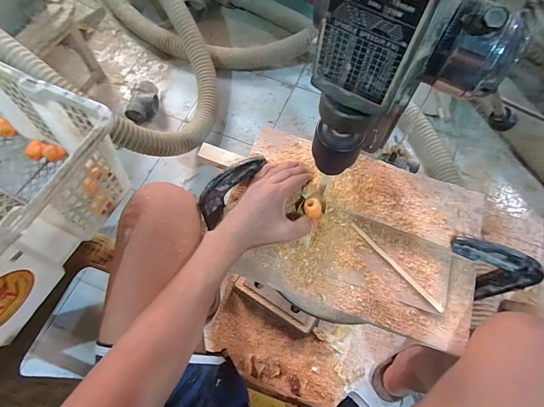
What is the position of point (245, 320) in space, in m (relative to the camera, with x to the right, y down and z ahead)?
(-0.069, 0.313, 0.882)

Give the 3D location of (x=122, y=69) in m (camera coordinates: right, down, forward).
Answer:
(-0.556, -0.498, 1.231)

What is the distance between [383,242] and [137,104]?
94.0 centimetres

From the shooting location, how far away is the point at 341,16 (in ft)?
0.668

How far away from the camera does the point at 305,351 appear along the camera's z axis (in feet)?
2.764

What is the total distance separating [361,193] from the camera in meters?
0.486

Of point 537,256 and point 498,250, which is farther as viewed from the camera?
point 537,256

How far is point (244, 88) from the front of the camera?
1189 mm

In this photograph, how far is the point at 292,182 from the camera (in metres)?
0.454

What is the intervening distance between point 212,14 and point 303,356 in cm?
127.4

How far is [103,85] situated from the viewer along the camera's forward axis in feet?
3.922

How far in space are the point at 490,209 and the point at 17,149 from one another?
1.207m

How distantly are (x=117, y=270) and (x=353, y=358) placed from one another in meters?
0.669

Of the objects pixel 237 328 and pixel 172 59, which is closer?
pixel 237 328

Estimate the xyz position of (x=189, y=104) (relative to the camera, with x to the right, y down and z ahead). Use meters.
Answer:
(-0.290, -0.346, 1.163)

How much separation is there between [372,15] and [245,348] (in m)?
0.824

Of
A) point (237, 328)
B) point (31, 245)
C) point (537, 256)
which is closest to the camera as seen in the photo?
point (31, 245)

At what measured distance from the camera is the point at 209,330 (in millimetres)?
864

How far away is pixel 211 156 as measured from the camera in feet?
1.676

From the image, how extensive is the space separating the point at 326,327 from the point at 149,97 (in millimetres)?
902

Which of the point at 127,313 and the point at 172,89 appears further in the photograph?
the point at 172,89

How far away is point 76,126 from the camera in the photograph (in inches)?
17.07

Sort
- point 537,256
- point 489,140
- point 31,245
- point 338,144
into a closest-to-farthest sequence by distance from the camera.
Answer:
point 338,144 < point 31,245 < point 537,256 < point 489,140
